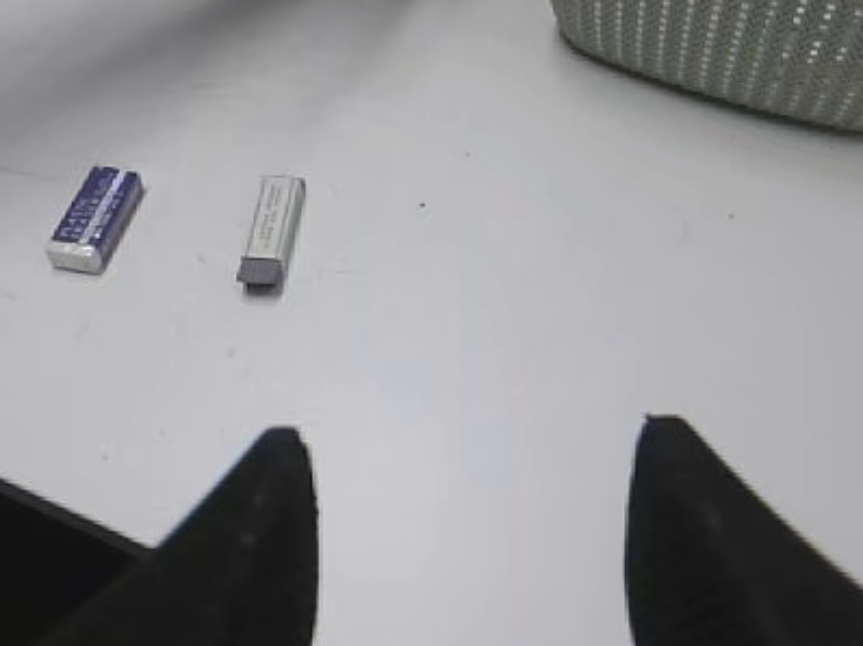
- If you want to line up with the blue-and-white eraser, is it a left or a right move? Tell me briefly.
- Left.
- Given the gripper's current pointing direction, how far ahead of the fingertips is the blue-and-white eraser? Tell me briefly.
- 0.289 m along the approach axis.
